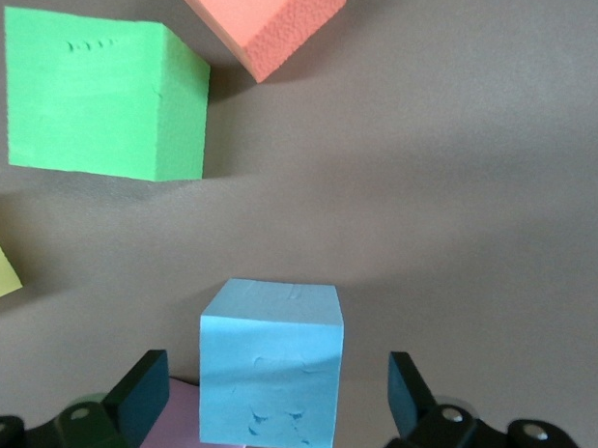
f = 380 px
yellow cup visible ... No.
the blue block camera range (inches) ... 6
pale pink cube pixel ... (187,424)
